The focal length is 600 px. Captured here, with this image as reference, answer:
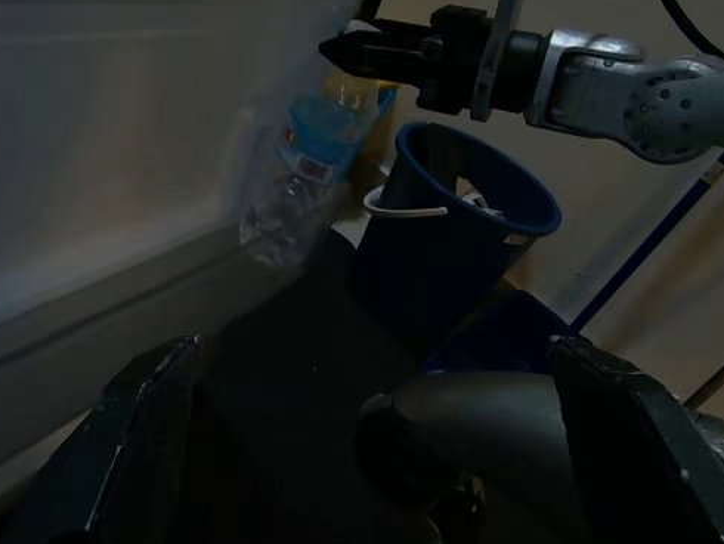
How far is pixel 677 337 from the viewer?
96.0 centimetres

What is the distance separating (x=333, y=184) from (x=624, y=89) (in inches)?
8.06

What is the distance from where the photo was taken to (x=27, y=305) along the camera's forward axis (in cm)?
35.4

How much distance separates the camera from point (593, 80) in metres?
0.351

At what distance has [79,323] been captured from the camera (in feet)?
1.236

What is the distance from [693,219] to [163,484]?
1001mm

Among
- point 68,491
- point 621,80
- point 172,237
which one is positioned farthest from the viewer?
point 172,237

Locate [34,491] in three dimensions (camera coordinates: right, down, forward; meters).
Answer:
(-0.039, 0.026, 0.069)

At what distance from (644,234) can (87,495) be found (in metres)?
1.021

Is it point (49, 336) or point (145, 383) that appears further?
point (49, 336)

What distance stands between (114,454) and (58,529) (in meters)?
0.011

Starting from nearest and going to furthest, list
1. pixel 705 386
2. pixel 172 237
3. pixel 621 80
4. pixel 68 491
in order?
pixel 68 491
pixel 621 80
pixel 172 237
pixel 705 386

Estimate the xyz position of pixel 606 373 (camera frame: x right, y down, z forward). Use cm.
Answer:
(3.7, 1.5, 9.1)

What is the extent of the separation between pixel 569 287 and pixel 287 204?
70.8 cm

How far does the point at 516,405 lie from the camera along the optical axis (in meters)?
0.409

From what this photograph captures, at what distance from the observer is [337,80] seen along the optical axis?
0.413m

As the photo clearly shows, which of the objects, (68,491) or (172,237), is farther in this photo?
(172,237)

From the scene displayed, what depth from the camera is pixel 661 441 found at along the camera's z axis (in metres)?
0.076

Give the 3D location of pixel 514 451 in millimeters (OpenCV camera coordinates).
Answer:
(101, 119, 397)

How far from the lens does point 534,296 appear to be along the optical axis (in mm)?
1060

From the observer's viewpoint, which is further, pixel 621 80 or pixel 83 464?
pixel 621 80

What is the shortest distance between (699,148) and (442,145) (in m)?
0.659

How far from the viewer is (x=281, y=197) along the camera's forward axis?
0.458m
